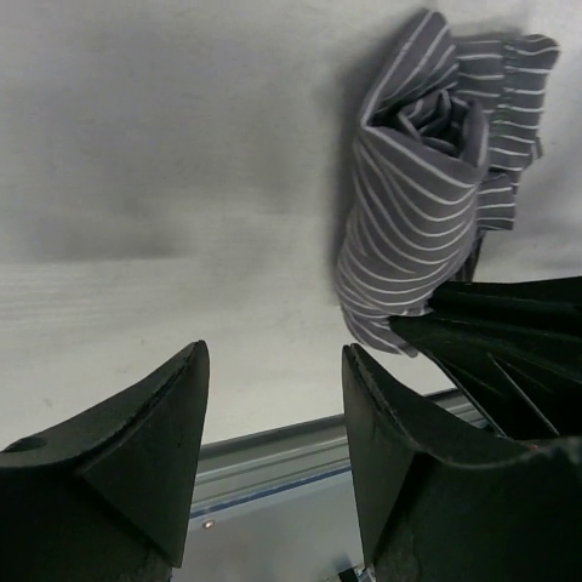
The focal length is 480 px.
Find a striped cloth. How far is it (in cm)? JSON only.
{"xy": [415, 203], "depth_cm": 14.2}
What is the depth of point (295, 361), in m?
0.26
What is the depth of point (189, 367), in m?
0.12
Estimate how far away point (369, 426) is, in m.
0.10
